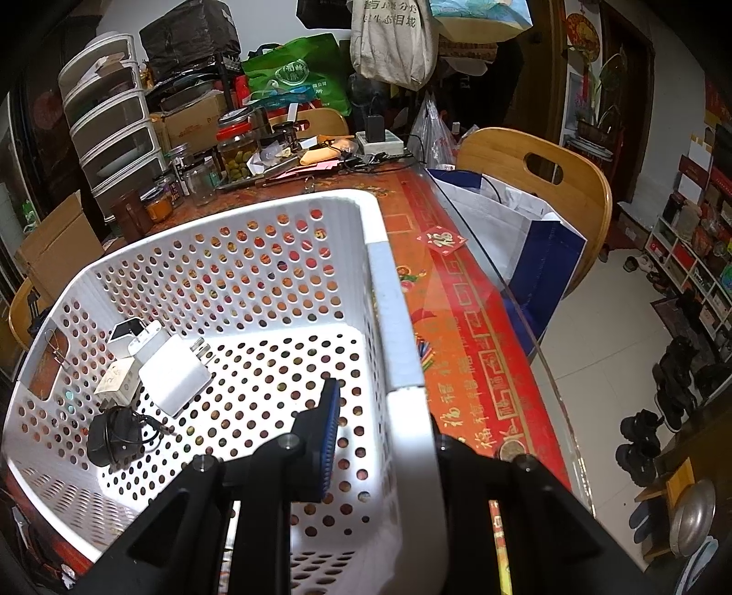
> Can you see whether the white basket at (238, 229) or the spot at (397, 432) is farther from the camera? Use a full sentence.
Of the white basket at (238, 229) and the spot at (397, 432), the one with the larger depth is the white basket at (238, 229).
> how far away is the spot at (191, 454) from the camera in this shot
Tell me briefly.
The depth of the spot at (191, 454) is 17.1 centimetres.
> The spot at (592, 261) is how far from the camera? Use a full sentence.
Looking through the camera, the spot at (592, 261) is about 34.8 centimetres away.
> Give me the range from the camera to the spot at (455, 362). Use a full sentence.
The range from the camera to the spot at (455, 362) is 22.4 centimetres.
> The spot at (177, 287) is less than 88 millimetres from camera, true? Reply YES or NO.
NO
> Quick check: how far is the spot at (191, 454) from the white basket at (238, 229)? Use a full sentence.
In the real scene, the spot at (191, 454) and the white basket at (238, 229) are separated by 17.8 centimetres, point to point.
